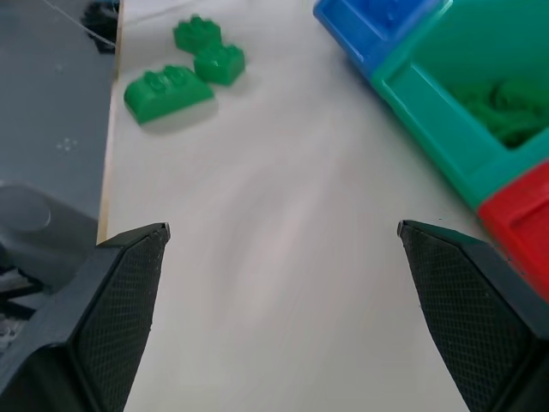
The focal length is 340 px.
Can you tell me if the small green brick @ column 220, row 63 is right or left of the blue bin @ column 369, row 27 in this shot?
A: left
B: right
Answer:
A
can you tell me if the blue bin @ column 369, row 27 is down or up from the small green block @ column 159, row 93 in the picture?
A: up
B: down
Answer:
A
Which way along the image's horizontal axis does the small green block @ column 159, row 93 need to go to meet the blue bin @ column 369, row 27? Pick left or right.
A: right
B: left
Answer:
A
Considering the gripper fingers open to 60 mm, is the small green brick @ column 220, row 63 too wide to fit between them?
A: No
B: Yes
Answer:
A
